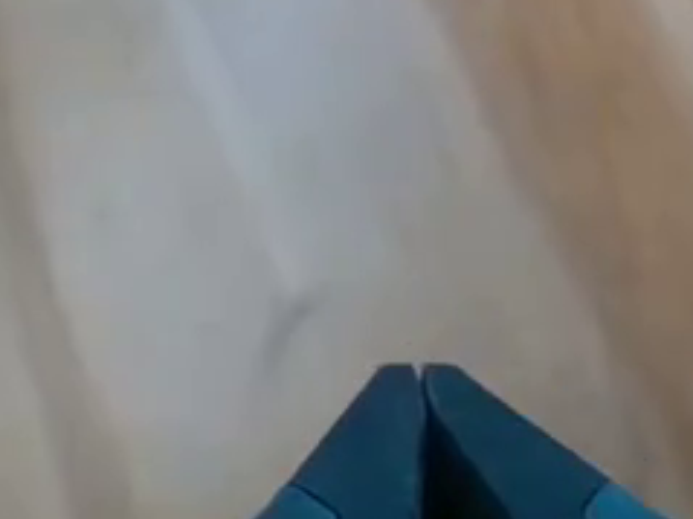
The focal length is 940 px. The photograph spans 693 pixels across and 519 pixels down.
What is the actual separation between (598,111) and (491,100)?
0.019m

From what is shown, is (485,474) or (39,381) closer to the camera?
(485,474)

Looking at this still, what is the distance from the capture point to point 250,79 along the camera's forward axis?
16.8 centimetres

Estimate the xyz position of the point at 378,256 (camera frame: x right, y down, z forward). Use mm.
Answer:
(5, -1, 159)

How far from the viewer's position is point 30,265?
0.525 feet

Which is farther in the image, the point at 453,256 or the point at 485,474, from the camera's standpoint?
the point at 453,256

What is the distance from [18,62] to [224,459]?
3.21 inches

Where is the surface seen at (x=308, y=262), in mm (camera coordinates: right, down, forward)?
(-6, 0, 159)

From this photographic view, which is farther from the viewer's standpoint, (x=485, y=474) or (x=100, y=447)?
(x=100, y=447)

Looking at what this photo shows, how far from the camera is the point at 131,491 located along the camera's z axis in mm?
150

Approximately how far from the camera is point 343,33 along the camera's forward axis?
0.170 m

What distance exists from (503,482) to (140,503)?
0.091 m

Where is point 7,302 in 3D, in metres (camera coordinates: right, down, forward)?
(-0.058, 0.007, 0.158)

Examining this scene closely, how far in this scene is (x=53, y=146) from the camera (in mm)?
166

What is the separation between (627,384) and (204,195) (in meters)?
0.078

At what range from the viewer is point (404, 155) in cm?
16.4

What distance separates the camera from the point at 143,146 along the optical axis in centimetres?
16.5

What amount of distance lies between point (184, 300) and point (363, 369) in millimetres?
32

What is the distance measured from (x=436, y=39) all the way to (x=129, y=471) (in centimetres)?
9.2

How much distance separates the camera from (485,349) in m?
0.155

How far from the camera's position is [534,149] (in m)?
0.164
